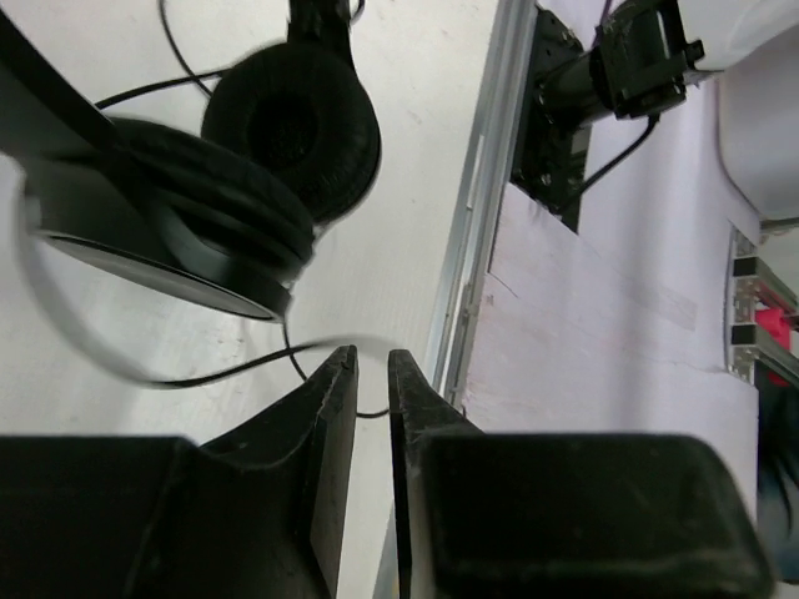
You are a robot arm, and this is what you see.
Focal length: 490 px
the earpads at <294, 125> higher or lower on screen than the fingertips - higher
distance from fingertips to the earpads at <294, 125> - 94 mm
